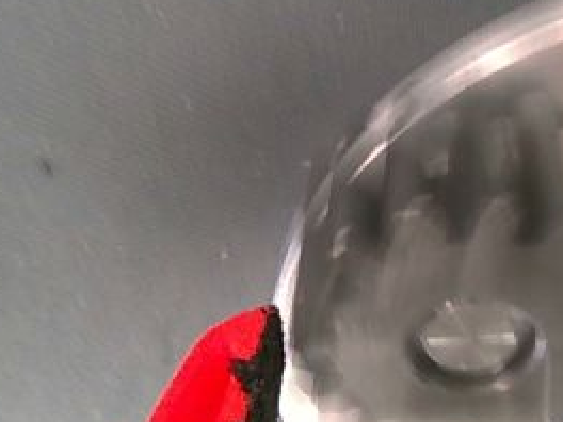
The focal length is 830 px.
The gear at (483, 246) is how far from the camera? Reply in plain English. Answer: The gear at (483, 246) is at a depth of 11.3 cm.
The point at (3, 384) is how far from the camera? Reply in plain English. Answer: The point at (3, 384) is at a depth of 15.6 cm.
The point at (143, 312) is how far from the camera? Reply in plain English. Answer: The point at (143, 312) is at a depth of 14.2 cm.
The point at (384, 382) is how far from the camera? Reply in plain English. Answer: The point at (384, 382) is at a depth of 13.1 cm.
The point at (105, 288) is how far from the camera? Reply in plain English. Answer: The point at (105, 288) is at a depth of 13.9 cm.
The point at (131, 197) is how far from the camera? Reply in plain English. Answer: The point at (131, 197) is at a depth of 12.7 cm.
